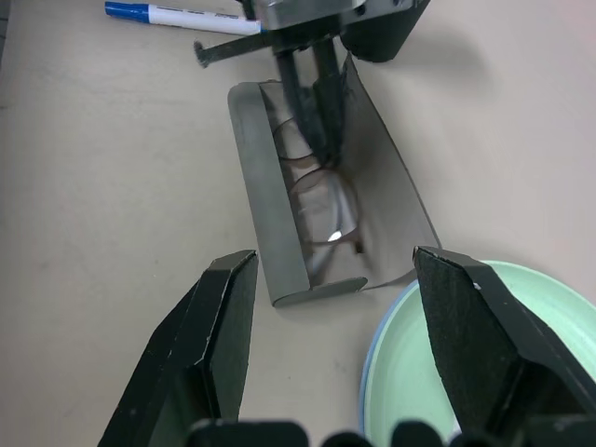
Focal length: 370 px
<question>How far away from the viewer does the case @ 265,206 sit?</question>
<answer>about 23.2cm</answer>
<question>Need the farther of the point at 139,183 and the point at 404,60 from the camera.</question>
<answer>the point at 404,60</answer>
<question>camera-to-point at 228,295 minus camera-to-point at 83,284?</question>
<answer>about -12.5cm</answer>
